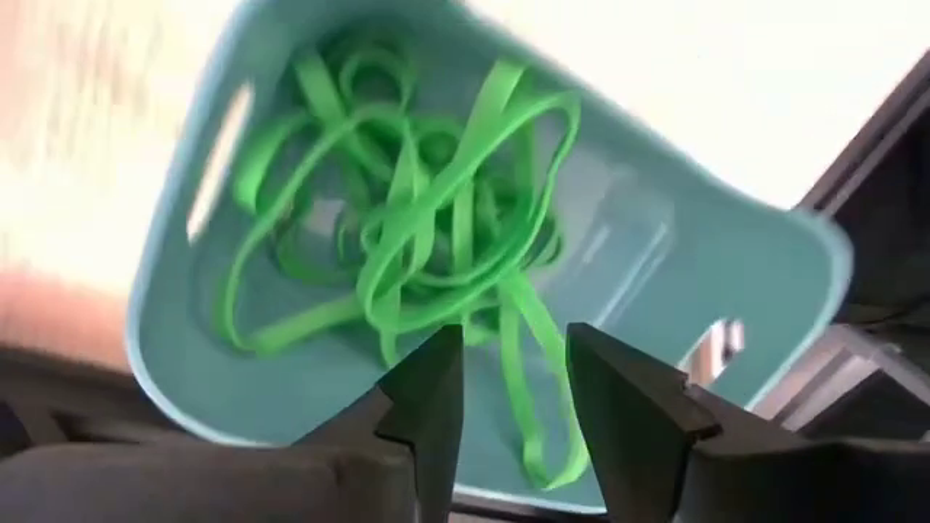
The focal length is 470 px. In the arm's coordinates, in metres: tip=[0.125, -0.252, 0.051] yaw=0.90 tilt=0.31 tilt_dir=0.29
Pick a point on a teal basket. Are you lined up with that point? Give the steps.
Teal basket: pixel (686, 256)
Going straight down, the gripper lands at: (472, 271)
Error right in the picture ≈ 0.079 m
Error up in the picture ≈ -0.009 m, after correcting for the viewing angle (in raw pixels, the point is above the landing spot)
Picture right, in the arm's axes = (cos(yaw), sin(yaw)) = (cos(0.90), sin(0.90)) = (0.622, 0.783)
Picture up, in the arm's axes = (-sin(yaw), cos(yaw)) = (-0.783, 0.622)
Move = error right · picture right + error up · picture up = 0.079 · (0.622, 0.783) + (-0.009) · (-0.783, 0.622) = (0.056, 0.056) m
Target = tip + move = (0.125, -0.252) + (0.056, 0.056) = (0.181, -0.196) m
Length of the move = √(0.056² + 0.056²) = 0.079 m
Lined up (within 0.02 m)? 0.079 ≥ 0.02, so no
